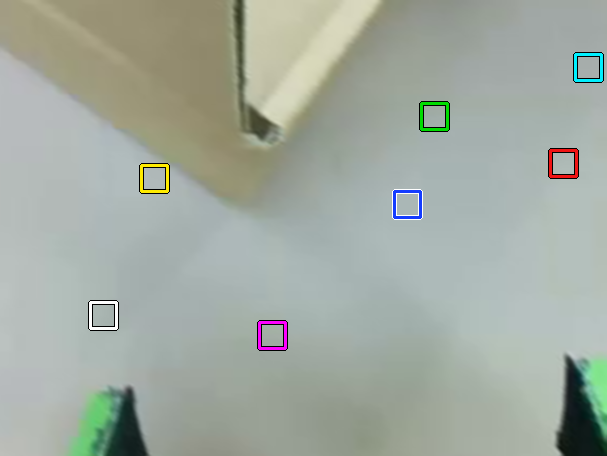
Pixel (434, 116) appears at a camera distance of 10.3 in.
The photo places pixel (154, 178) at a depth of 9.8 in.
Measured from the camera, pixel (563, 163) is 10.4 in away.
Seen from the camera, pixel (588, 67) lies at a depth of 10.6 in.
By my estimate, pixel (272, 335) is 9.8 in from the camera.
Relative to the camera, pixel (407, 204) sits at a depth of 10.1 in.
